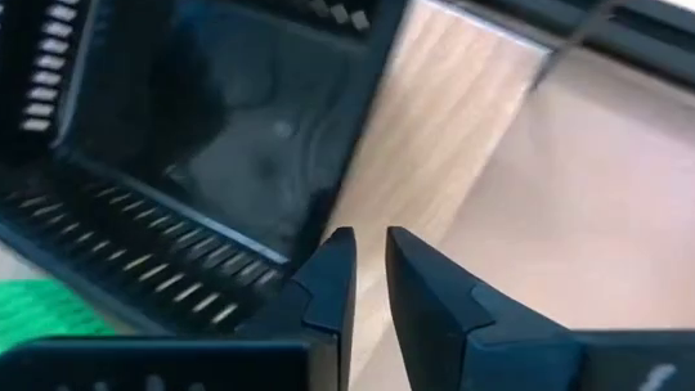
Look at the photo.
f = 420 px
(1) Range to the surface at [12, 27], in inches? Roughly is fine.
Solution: 7 inches
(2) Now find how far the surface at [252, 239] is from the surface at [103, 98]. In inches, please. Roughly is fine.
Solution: 4 inches
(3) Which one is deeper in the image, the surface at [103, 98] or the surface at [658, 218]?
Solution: The surface at [103, 98]
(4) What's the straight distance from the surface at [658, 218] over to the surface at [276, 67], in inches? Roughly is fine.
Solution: 7 inches
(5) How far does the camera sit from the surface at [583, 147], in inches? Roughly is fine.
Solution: 7 inches
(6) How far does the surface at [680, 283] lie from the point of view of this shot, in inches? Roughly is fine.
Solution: 7 inches
